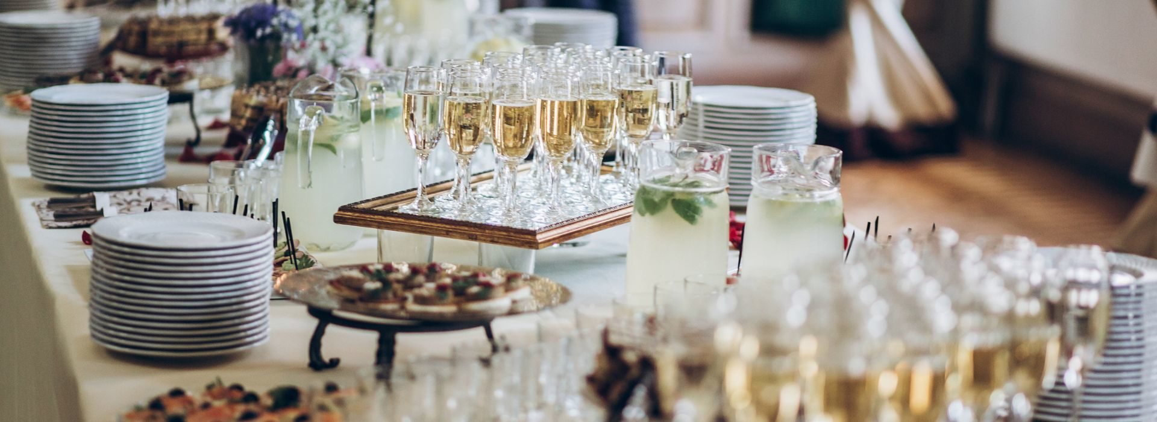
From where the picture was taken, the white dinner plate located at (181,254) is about 232.9cm away.
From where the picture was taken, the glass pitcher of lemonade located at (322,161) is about 293.5cm away.
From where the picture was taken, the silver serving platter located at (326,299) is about 232.1cm away.
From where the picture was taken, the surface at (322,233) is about 295.7cm away.
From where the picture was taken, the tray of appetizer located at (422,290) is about 234.6cm away.
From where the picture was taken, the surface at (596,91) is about 276.1cm away.
